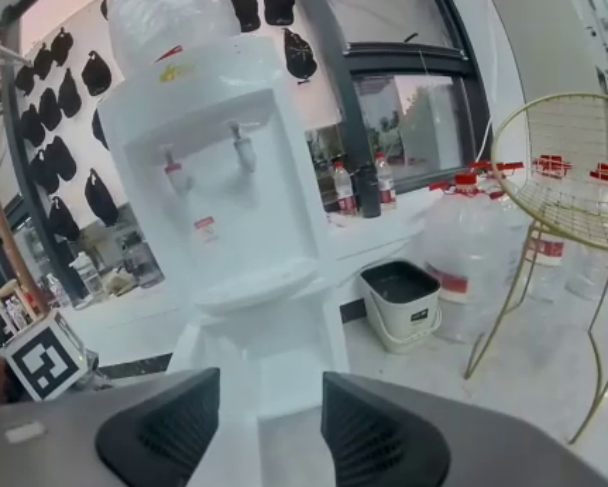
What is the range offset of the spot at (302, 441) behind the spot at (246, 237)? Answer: By about 0.059 metres.
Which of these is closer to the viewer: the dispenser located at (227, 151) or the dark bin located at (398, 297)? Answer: I'd say the dispenser.
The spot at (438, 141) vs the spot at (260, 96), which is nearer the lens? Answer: It's the spot at (260, 96).
